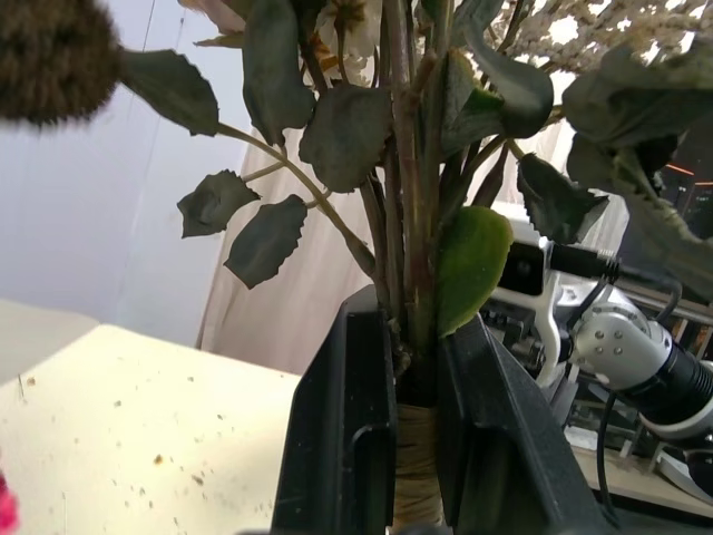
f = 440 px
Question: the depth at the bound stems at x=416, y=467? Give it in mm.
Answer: 77 mm.

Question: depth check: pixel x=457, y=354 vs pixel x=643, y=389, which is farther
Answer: Pixel x=643, y=389.

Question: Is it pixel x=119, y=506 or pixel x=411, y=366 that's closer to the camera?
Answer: Pixel x=411, y=366.

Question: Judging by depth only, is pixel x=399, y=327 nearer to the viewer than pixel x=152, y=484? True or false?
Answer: True.

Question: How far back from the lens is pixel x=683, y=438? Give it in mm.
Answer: 297 mm.

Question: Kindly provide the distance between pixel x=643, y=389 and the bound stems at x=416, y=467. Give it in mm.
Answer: 293 mm.

